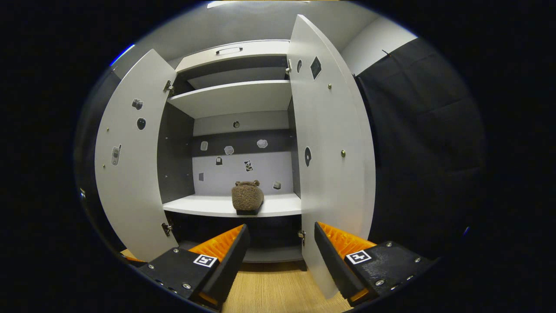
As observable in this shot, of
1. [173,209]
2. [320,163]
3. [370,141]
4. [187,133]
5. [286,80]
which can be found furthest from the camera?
[187,133]

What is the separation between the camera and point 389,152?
0.693 metres

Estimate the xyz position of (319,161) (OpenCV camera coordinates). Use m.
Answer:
(0.066, 0.002, 0.220)

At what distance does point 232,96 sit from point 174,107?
10.40 inches

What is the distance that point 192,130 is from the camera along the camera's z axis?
0.605 m

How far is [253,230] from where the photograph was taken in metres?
0.549

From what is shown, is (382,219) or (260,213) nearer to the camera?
(260,213)

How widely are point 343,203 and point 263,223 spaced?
21.93 inches

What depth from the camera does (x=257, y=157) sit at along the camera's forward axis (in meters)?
0.647

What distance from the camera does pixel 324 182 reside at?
0.203 meters

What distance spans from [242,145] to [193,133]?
11.22 inches

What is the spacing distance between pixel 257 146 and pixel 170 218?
0.530 meters

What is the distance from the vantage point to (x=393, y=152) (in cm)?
66.2

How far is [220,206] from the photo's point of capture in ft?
1.345

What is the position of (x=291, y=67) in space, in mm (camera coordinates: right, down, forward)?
(40, -324, 335)

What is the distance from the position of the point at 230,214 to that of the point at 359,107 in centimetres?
39.2

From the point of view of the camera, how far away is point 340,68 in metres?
0.116

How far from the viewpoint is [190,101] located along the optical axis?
1.410ft

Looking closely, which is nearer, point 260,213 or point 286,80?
point 260,213

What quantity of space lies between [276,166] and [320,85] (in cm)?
51.2

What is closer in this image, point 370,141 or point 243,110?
point 370,141

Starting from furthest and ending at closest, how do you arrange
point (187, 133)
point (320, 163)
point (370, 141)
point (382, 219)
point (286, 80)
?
point (382, 219) > point (187, 133) > point (286, 80) > point (320, 163) > point (370, 141)

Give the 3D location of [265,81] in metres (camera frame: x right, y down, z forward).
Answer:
(-0.047, -0.310, 0.410)
